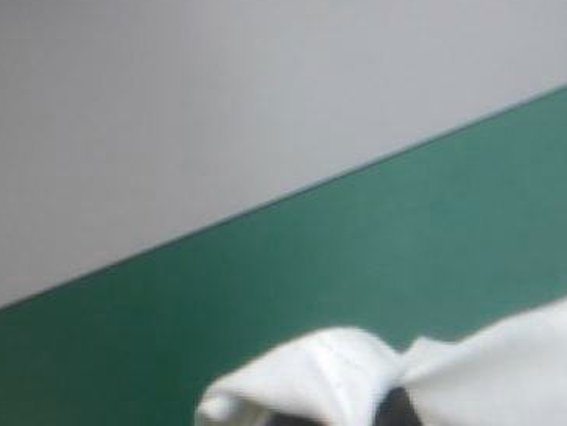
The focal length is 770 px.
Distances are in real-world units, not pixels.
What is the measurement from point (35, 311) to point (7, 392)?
59mm

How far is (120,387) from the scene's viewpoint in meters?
0.492

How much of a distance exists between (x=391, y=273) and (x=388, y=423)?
39.6 centimetres

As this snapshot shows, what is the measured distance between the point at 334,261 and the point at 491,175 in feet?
0.405

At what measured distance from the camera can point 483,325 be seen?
0.457 m

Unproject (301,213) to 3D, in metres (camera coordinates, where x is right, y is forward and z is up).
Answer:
(0.013, 0.539, 0.000)

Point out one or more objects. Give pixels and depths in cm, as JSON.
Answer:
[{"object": "T-shirt", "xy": [326, 378], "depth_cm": 10.3}]

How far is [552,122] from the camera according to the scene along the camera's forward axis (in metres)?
0.530

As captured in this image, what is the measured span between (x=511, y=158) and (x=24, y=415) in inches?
14.14

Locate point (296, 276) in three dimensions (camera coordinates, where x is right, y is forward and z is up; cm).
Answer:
(0.9, 50.8, -4.2)

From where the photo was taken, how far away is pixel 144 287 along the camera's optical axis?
20.98 inches

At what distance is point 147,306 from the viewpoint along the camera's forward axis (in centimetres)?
52.3

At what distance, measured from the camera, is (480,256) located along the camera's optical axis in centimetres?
48.4

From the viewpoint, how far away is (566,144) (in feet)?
1.697

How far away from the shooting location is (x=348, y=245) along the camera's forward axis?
0.513 metres
